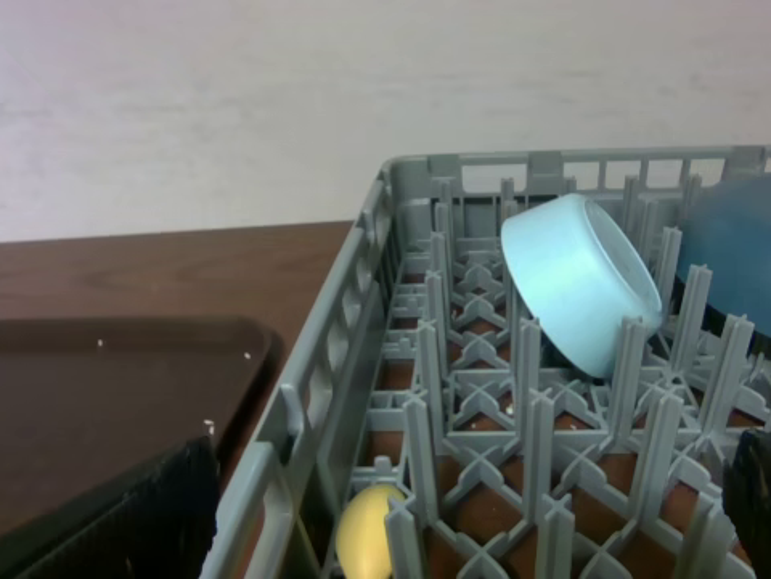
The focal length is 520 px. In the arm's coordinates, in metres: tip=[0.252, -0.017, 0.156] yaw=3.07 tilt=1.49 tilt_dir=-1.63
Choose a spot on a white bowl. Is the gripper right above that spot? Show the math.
White bowl: at (582, 279)
Going straight down, the gripper lands: below the image
Error right in the image ≈ 0.057 m
Error up in the image ≈ 0.183 m
Image right, in the arm's axes = (cos(yaw), sin(yaw)) = (cos(3.07), sin(3.07)) = (-0.997, 0.072)
Image up, in the arm's axes = (-sin(yaw), cos(yaw)) = (-0.072, -0.997)
Move = error right · image right + error up · image up = 0.057 · (-0.997, 0.072) + 0.183 · (-0.072, -0.997) = (-0.070, -0.178) m
New position = tip + move = (0.252, -0.017) + (-0.070, -0.178) = (0.182, -0.195) m
Length of the move = √((-0.070)² + (-0.178)²) = 0.191 m
Lined up (within 0.02 m)? 0.191 ≥ 0.02, so no
